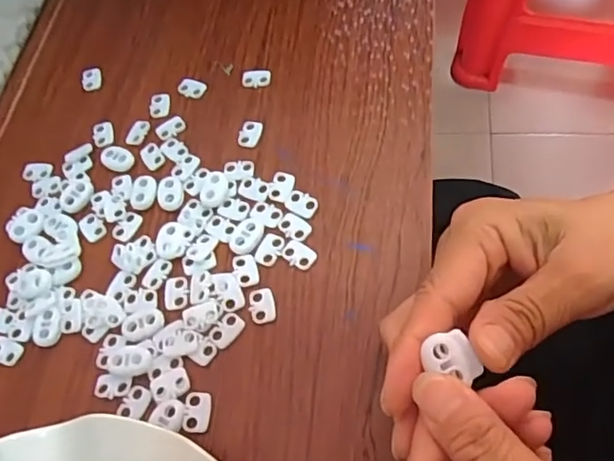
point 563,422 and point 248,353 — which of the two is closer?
point 248,353

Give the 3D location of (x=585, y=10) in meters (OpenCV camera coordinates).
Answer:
(0.545, -0.429, 1.107)

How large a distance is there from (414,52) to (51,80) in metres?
0.26

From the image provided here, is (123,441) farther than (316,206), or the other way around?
(316,206)

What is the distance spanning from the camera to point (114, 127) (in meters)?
0.38

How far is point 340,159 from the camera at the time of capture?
0.34 meters

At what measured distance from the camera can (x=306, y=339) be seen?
0.944 ft

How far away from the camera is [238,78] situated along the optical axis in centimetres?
37.8

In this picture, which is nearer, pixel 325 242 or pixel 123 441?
pixel 123 441

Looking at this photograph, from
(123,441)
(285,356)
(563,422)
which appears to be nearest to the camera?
(123,441)

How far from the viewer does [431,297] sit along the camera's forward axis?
21.5 centimetres

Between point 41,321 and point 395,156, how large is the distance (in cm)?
21.9

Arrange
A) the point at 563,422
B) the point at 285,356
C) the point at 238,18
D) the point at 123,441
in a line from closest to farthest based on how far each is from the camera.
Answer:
the point at 123,441, the point at 285,356, the point at 563,422, the point at 238,18

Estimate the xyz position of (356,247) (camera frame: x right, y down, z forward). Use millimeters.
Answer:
(27, 9, 306)

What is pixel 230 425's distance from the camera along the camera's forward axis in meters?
0.27

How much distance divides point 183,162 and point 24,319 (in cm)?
12.7

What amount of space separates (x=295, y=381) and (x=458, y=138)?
29.72 inches

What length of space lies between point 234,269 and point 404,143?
0.12 meters

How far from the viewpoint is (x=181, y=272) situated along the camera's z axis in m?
0.31

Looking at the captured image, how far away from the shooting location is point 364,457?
25.9 centimetres

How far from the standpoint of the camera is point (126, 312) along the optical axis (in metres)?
0.31

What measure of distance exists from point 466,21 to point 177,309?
2.814 ft

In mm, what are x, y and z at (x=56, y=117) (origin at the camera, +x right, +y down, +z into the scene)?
(-173, -78, 392)
